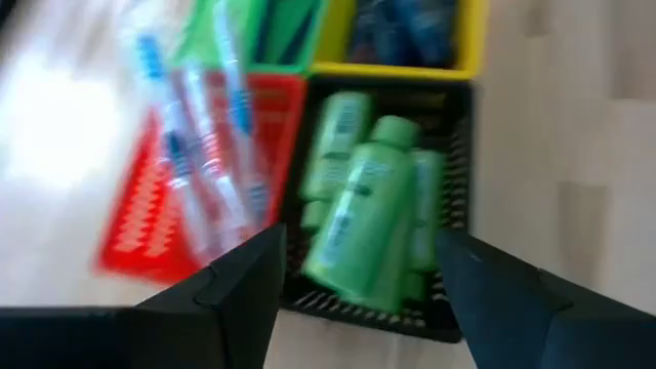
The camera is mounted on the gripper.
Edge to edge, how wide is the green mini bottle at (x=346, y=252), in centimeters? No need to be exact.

4 cm

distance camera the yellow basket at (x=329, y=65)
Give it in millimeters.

243 mm

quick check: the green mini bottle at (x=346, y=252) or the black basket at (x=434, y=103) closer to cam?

the green mini bottle

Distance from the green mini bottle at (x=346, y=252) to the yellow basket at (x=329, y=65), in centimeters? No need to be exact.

14 cm

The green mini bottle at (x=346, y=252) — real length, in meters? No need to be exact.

0.11 m

